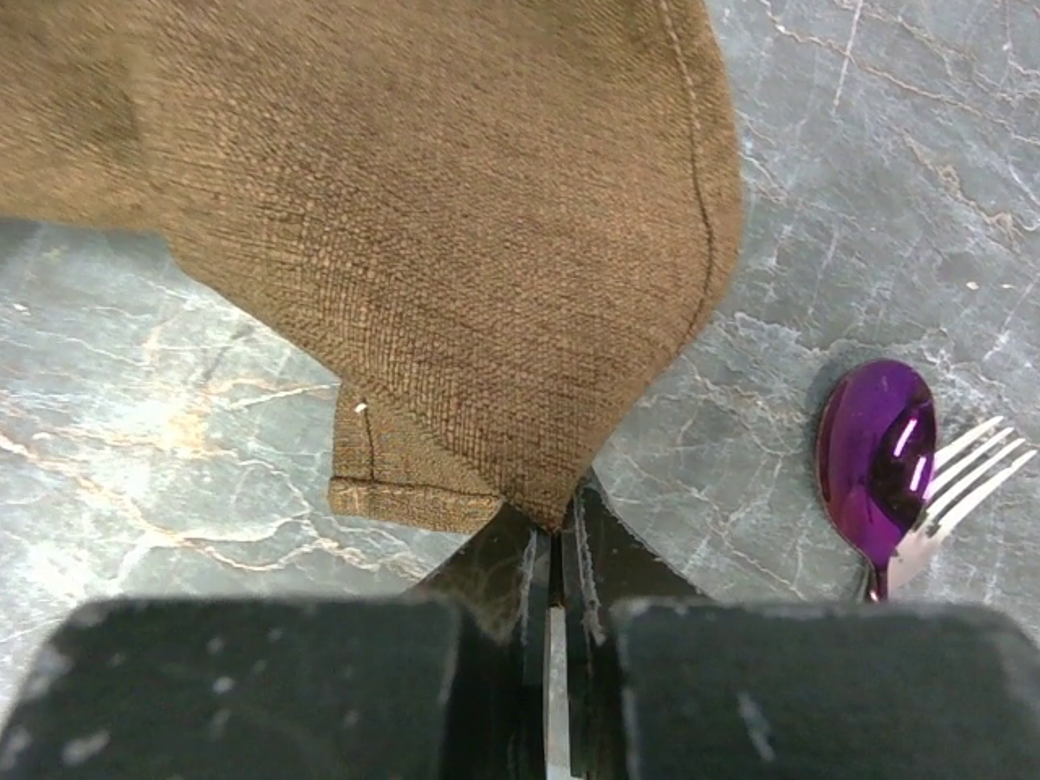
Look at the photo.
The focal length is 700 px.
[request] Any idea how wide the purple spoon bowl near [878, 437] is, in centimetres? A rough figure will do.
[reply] 3 cm
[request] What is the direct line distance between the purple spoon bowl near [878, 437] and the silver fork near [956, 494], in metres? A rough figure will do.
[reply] 0.05 m
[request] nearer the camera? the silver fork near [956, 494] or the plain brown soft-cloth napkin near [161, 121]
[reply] the plain brown soft-cloth napkin
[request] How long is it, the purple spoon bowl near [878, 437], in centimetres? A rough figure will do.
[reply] 6 cm
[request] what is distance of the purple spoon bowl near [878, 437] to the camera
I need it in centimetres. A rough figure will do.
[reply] 19 cm
